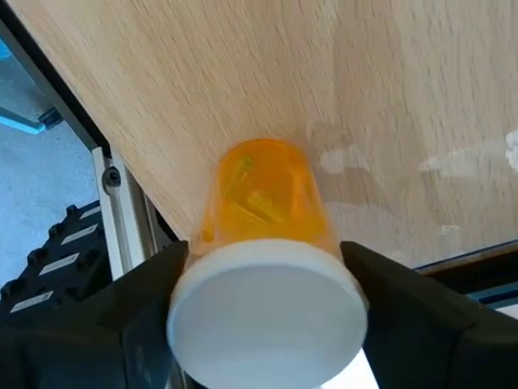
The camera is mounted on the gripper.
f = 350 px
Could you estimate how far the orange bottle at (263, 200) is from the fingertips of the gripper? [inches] The orange bottle at (263, 200) is 0.9 in away.
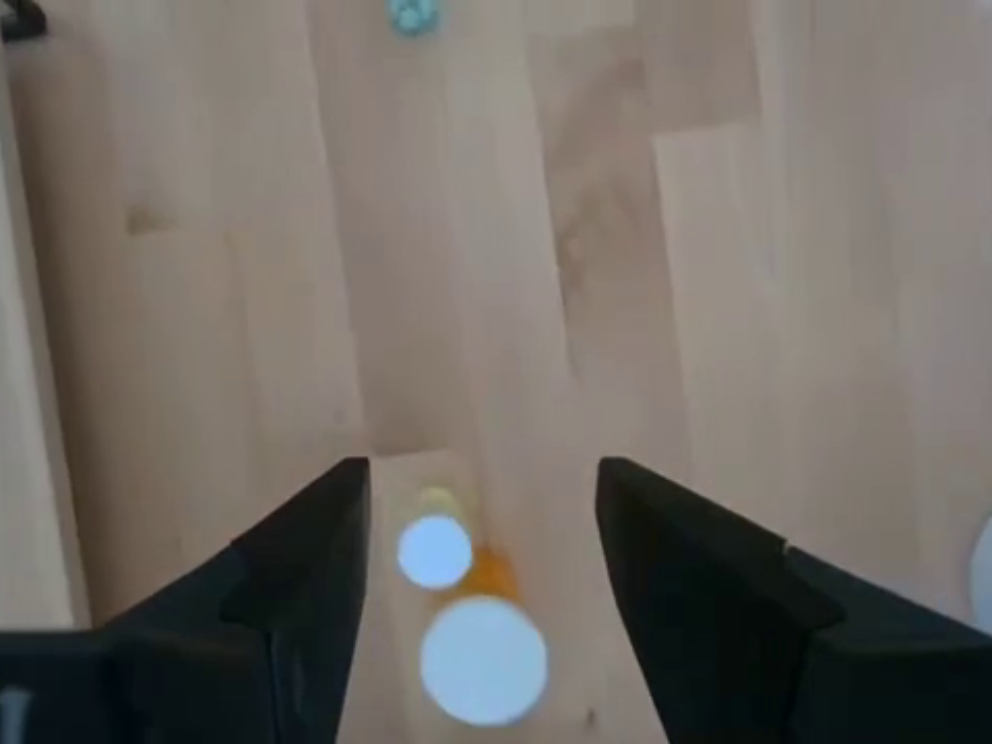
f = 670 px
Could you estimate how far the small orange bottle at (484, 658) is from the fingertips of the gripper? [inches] The small orange bottle at (484, 658) is 6.0 in away.
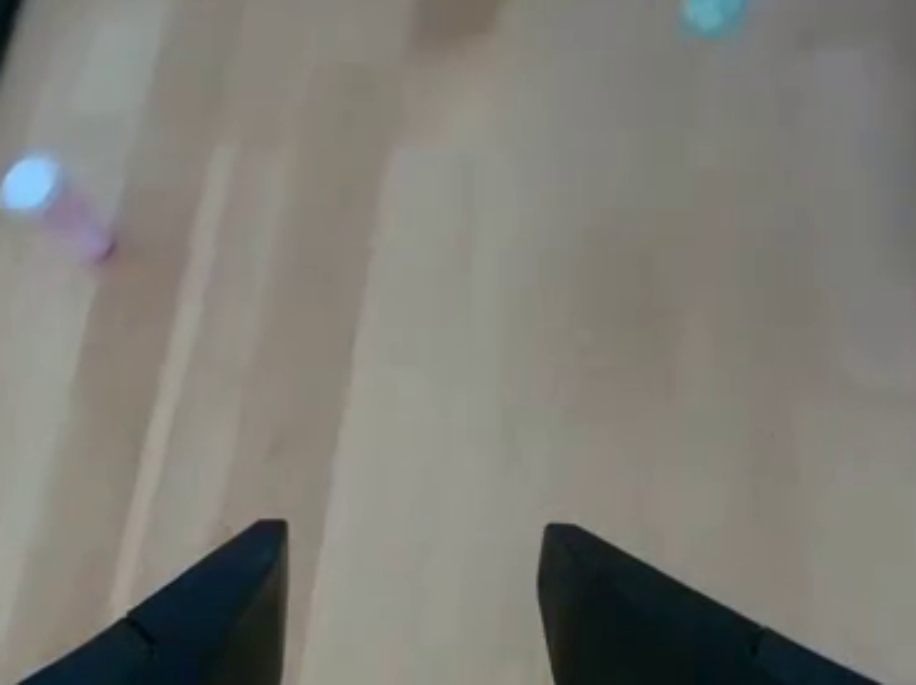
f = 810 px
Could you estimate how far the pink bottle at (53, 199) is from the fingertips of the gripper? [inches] The pink bottle at (53, 199) is 12.5 in away.
